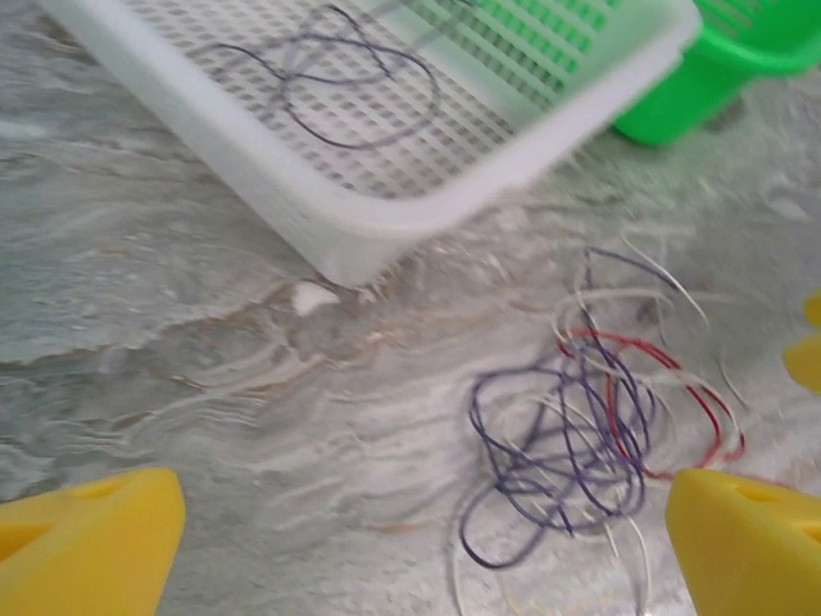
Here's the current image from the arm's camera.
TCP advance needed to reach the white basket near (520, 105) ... 30.0cm.
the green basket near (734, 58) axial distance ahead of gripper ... 23.7cm.
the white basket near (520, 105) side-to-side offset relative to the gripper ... 6.6cm right.
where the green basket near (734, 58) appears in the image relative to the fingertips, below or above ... Above.
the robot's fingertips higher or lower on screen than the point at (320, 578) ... Higher.
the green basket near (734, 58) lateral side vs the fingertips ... Right.
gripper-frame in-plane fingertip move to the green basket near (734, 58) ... 16.9cm right; 7.8cm up.
